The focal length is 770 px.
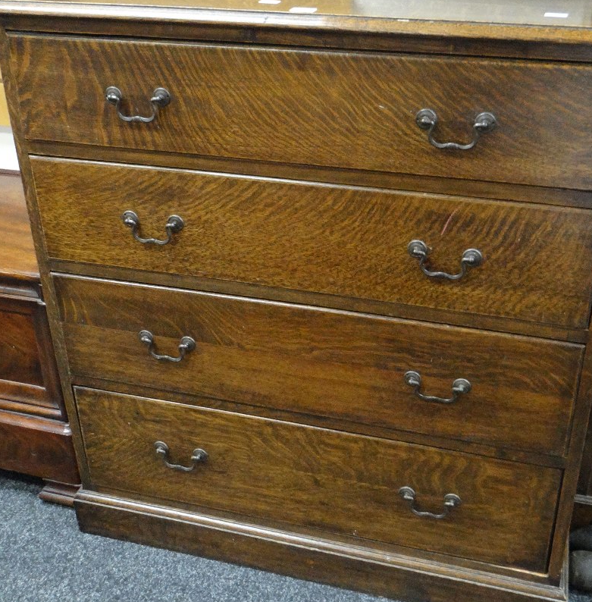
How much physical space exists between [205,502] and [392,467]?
1.45 ft

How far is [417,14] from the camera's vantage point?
3.58ft

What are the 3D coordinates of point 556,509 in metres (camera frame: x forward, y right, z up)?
(1.40, 0.48, -0.38)

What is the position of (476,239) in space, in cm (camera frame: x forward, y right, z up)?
(119, 28, 10)

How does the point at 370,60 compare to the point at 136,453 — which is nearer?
the point at 370,60

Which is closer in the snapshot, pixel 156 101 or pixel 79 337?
pixel 156 101

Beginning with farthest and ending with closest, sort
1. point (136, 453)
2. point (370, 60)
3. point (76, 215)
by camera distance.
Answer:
point (136, 453)
point (76, 215)
point (370, 60)

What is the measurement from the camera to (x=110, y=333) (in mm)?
1507

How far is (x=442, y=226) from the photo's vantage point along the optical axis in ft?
3.92

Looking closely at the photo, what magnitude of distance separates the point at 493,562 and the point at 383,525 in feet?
0.73

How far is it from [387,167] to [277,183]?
7.3 inches

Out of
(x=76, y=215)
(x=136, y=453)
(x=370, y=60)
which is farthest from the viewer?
(x=136, y=453)

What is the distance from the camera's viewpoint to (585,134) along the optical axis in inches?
42.1

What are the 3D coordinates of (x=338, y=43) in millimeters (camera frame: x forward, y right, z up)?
(1107, 62, 374)

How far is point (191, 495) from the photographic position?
65.5 inches

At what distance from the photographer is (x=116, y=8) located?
1182mm

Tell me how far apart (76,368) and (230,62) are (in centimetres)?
73

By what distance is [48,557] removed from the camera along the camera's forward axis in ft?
5.65

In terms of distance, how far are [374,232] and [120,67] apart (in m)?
0.48

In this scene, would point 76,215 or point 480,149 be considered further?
point 76,215

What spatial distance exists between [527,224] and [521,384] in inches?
11.5

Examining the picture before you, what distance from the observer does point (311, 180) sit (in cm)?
123

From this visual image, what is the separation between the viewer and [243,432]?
153cm
